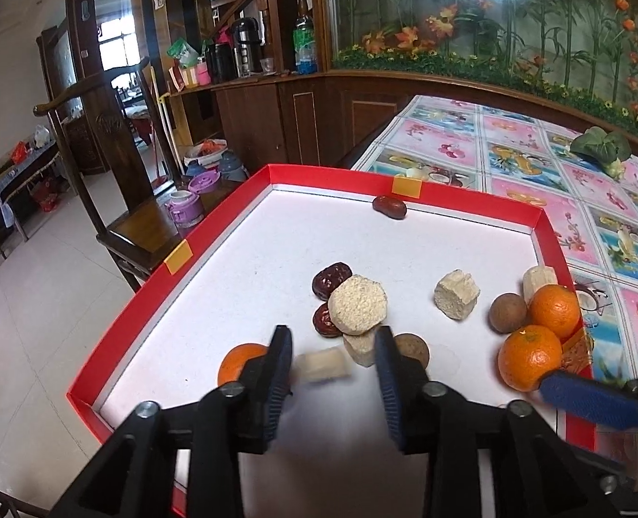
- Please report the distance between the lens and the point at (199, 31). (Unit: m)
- The camera is 1.443 metres from the point at (199, 31).
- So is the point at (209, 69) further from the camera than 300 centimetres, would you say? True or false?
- False.
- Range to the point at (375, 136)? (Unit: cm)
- Approximately 41.1 centimetres.
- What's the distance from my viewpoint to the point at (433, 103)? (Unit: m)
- Approximately 0.554 metres.
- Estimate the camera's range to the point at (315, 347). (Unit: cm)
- 15.6 centimetres.
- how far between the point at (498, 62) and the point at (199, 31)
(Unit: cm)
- Close to 184.3 centimetres.
